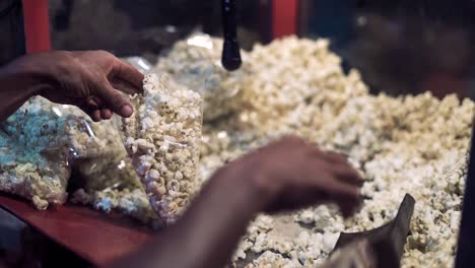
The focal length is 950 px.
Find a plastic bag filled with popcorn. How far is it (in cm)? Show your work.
Position in the image: (165, 144)
Edge pixels: (161, 79), (170, 223)
Apparent size = sqrt((170 - 161)**2 + (223 - 79)**2) = 144 px
True size ~ 21.0 cm
Distance = focal length * true size / apparent size = 950 * 21.0 / 144 = 138.5 cm
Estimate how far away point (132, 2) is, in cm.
174.0
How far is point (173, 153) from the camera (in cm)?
138.3
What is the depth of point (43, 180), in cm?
142.4
